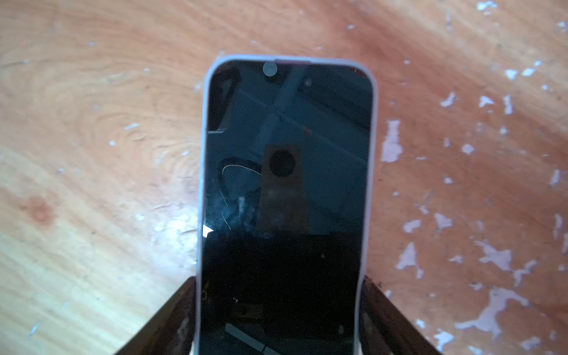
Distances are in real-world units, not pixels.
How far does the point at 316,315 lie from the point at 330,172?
0.060m

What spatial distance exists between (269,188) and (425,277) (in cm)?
9.0

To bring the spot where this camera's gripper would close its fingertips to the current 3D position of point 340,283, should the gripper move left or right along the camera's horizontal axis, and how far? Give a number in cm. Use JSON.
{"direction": "right", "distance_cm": 2.9}

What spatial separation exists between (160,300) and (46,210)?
69 mm

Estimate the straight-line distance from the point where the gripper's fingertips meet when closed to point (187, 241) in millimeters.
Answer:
47

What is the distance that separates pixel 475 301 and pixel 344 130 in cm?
10.6

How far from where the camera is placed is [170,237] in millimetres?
97

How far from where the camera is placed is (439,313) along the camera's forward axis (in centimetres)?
10.1

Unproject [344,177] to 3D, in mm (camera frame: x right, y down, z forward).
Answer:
(30, 2, 88)

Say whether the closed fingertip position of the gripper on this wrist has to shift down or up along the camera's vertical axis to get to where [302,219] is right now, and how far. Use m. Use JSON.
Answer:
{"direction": "up", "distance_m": 0.031}

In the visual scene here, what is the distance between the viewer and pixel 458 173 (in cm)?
9.8

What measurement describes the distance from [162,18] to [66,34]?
0.046 metres

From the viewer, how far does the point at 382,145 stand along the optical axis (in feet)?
0.318

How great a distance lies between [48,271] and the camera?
3.85 inches

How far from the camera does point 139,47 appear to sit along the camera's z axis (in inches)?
3.69

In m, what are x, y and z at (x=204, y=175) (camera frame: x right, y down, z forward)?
(-0.032, 0.002, 0.087)

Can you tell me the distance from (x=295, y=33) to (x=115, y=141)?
0.322 feet

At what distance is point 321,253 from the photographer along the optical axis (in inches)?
3.47

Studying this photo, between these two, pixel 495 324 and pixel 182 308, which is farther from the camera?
pixel 495 324

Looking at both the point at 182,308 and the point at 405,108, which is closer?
the point at 182,308

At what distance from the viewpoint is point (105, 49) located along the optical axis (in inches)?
3.69

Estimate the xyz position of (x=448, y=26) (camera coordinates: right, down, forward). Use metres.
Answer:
(0.082, -0.065, 0.095)

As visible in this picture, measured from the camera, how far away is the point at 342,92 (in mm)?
87

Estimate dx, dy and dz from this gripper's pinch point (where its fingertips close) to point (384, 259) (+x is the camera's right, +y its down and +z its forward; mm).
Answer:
(54, -9, 5)
